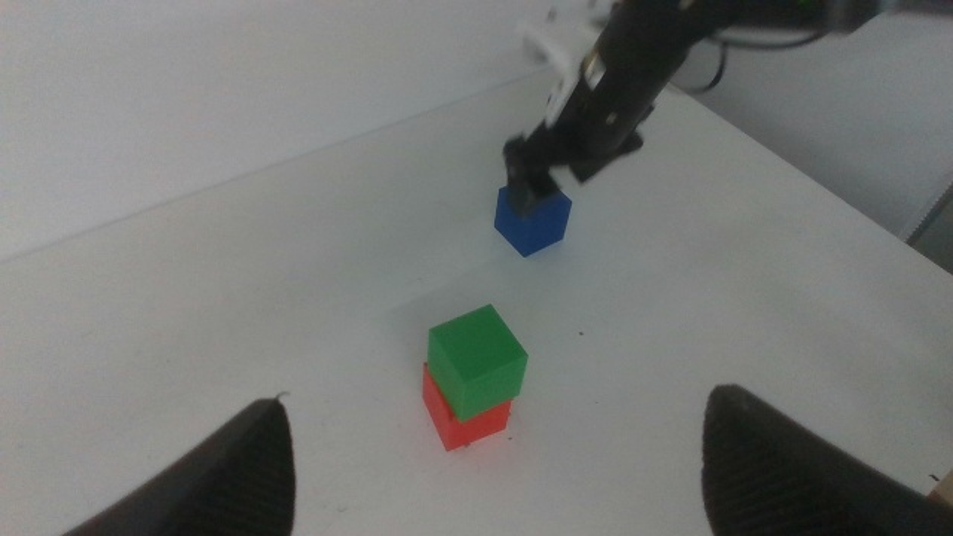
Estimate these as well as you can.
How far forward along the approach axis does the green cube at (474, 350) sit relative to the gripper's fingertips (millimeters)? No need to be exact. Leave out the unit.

296

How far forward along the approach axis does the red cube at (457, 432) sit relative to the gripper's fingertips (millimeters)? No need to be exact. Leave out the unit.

311

